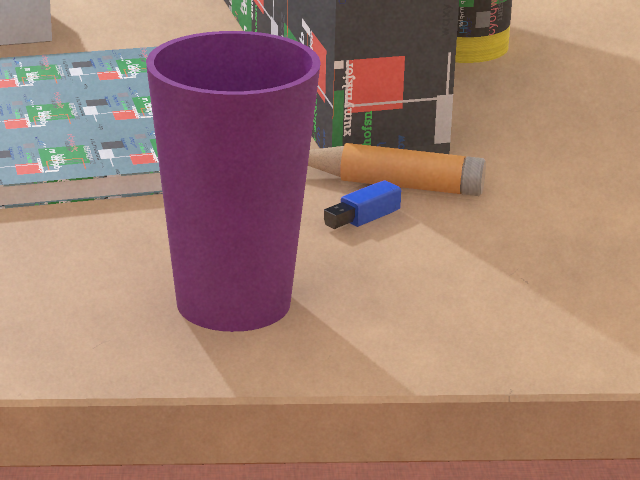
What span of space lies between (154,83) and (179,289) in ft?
0.294

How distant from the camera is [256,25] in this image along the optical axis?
93.9cm

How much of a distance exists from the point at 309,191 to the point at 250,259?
0.452 feet

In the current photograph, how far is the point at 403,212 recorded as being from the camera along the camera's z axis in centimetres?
77.2

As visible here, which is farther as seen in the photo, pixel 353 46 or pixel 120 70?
pixel 120 70

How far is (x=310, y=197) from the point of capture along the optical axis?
30.84 inches

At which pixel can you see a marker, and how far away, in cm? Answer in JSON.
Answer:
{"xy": [402, 168], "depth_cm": 78.4}

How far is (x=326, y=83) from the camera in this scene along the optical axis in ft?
2.643

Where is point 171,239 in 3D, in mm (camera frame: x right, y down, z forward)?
(-58, 0, 668)

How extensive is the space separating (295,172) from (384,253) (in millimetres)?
99

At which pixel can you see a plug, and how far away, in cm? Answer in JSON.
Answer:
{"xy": [364, 205], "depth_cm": 75.4}

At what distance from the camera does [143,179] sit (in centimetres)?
77.9

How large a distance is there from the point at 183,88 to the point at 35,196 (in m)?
0.172

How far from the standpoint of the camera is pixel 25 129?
81.6 cm

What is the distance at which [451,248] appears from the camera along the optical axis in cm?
74.1

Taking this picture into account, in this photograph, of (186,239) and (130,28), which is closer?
(186,239)

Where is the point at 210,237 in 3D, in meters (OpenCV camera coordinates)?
(-0.042, -0.001, 0.651)

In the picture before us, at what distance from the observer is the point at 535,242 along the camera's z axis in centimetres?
74.8
